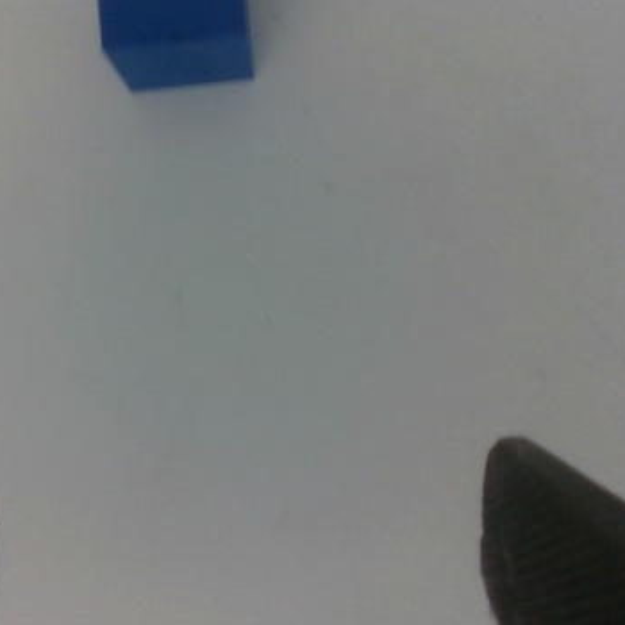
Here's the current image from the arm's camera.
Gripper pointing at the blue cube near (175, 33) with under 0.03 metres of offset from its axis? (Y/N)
N.
